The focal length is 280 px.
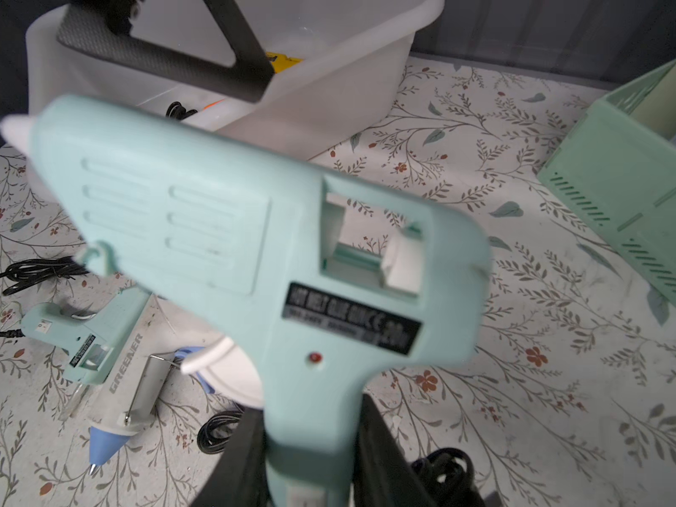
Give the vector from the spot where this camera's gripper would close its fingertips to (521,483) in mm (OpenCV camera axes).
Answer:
(137, 103, 122)

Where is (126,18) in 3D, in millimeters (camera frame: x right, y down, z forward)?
(-97, -100, 119)

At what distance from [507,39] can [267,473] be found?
21.49 inches

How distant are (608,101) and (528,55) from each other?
0.228 meters

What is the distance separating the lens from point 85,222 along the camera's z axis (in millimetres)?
60

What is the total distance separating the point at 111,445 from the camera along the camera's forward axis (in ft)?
0.688

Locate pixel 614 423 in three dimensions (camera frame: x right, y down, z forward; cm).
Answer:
(20.2, 11.7, 23.1)

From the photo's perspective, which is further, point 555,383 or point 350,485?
point 555,383

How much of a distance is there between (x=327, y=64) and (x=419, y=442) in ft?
1.005

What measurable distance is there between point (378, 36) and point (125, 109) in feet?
0.892

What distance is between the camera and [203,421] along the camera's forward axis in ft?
0.796

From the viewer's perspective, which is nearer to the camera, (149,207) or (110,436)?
(149,207)

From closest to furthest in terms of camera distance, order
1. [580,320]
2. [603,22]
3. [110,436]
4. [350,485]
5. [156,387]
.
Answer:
[350,485], [110,436], [156,387], [580,320], [603,22]

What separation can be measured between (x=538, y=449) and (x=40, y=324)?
1.480 feet

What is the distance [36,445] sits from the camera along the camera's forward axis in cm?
23.8

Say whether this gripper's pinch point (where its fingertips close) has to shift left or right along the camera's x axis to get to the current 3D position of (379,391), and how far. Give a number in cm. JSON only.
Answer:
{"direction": "right", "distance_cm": 4.2}

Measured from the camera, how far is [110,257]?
62 millimetres

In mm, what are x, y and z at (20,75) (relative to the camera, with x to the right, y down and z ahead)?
(-568, -298, 453)

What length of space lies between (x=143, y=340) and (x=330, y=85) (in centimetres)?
28.2

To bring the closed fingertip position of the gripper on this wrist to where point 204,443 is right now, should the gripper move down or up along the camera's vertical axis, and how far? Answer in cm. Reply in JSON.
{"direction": "down", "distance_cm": 9.5}

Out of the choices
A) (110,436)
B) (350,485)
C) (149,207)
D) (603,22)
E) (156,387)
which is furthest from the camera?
(603,22)

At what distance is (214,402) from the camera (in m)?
0.249

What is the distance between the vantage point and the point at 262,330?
6.7 centimetres

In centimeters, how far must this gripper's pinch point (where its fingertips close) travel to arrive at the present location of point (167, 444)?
22.5

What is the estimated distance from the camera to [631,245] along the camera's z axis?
27.0 centimetres

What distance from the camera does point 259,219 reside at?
60mm

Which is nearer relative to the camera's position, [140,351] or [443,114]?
[140,351]
